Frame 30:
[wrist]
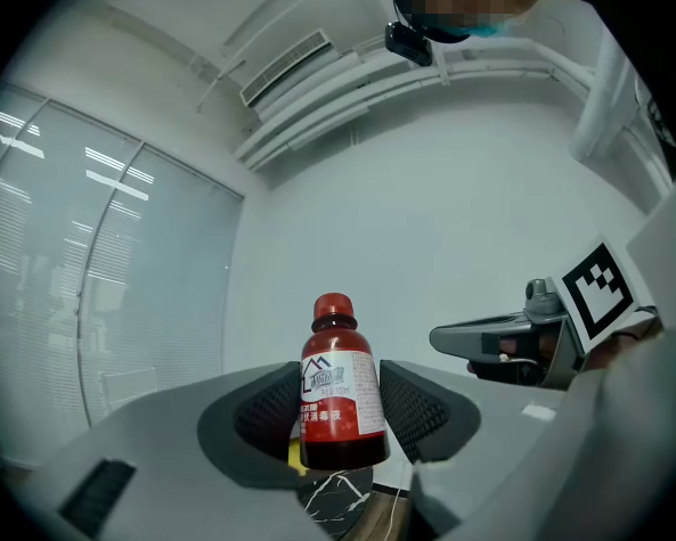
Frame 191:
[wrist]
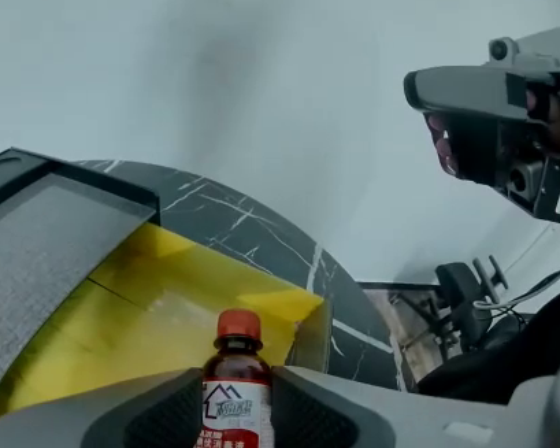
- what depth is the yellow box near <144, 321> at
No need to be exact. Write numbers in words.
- twelve centimetres
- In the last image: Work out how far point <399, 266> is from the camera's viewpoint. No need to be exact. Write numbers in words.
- one hundred twenty-nine centimetres
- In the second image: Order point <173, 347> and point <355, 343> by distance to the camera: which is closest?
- point <173, 347>
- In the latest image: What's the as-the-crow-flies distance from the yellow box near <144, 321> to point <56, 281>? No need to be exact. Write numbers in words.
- seven centimetres
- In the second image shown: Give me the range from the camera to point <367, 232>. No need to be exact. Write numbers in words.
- one hundred centimetres
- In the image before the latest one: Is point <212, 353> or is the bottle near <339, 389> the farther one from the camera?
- point <212, 353>
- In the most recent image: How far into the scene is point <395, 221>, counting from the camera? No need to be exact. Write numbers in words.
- one hundred centimetres
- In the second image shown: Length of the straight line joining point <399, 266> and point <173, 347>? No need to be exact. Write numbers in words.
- one hundred forty-seven centimetres
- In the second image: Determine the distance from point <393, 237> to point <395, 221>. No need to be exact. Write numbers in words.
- twelve centimetres
